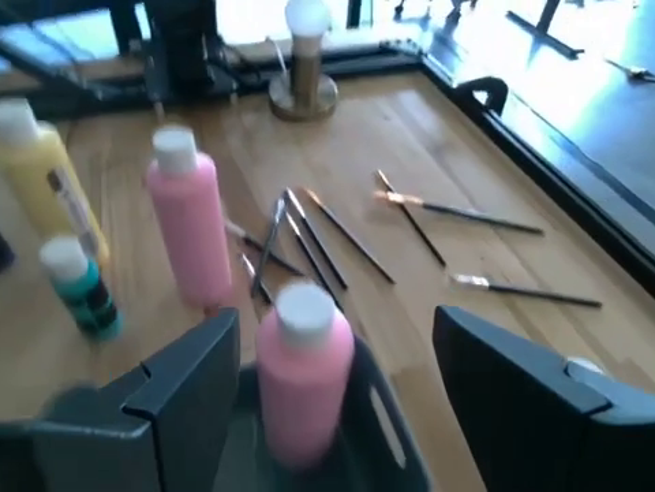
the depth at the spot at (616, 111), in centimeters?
235.0 cm
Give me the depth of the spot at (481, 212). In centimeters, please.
50.1 cm
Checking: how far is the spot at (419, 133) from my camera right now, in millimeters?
603 mm
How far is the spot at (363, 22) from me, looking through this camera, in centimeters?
297.4 cm
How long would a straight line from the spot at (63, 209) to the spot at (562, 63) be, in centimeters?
303.7 cm
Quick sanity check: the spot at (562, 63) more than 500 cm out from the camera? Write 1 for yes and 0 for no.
0
